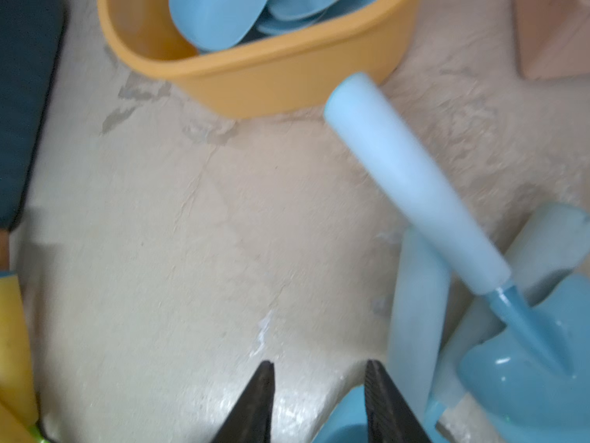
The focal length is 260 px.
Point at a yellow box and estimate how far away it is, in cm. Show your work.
Position in the image: (280, 74)
Endpoints: (121, 59), (400, 59)
Size in pixels = 400 - 121 = 279 px
Actual size ≈ 13.8 cm
Distance = focal length * actual size / size in pixels = 260 * 13.8 / 279 = 12.9 cm
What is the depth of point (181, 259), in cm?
18.1
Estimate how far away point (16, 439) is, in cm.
16.4
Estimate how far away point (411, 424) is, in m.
0.067
